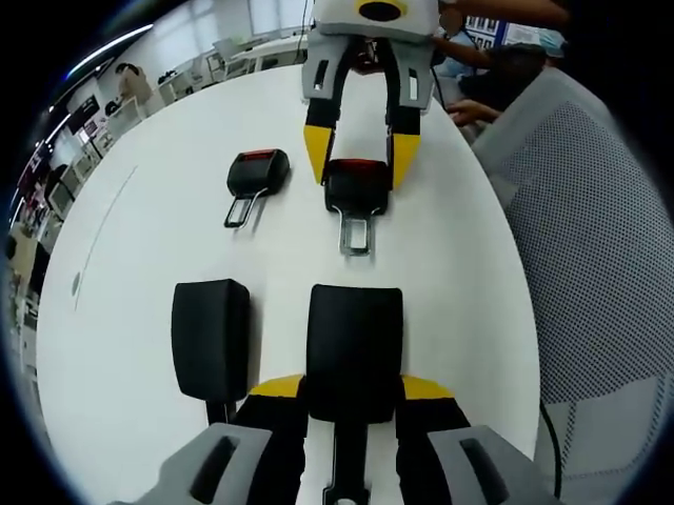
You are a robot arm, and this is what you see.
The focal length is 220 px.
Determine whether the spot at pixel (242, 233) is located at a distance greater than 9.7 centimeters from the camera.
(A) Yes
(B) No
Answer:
(A) Yes
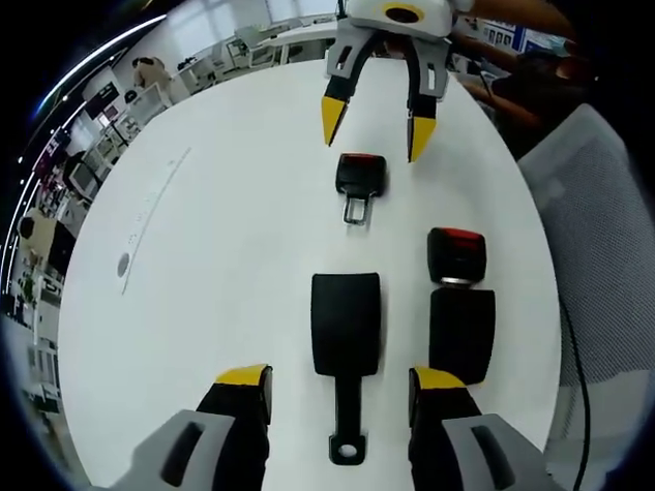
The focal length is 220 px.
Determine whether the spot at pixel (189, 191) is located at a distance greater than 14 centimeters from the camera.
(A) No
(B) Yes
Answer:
(B) Yes
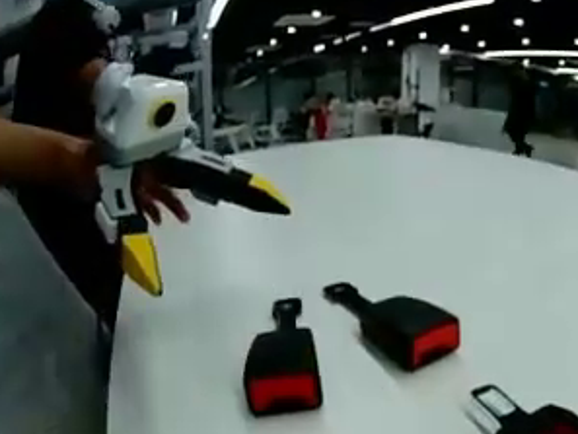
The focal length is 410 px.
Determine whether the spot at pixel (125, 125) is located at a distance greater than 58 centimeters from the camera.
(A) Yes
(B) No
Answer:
(B) No
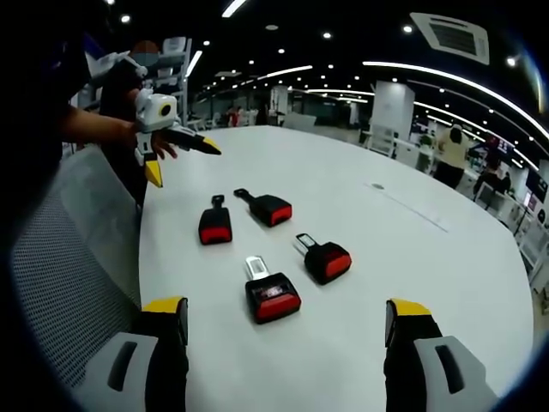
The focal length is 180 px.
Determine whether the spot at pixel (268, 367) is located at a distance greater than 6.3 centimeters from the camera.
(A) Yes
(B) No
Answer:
(A) Yes
